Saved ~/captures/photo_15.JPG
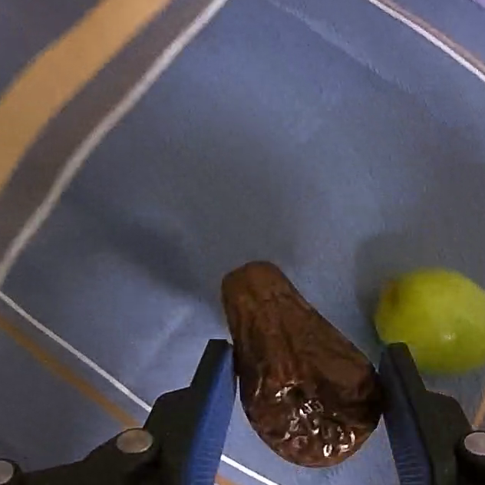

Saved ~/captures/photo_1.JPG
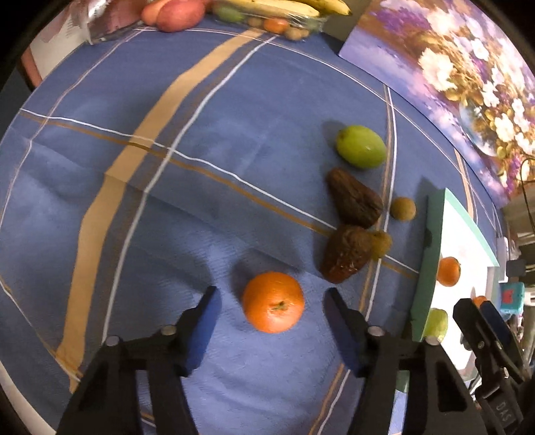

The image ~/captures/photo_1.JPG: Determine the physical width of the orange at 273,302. The orange at 273,302 has a width of 3.7 cm.
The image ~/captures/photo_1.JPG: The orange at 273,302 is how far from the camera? The depth of the orange at 273,302 is 11.0 cm.
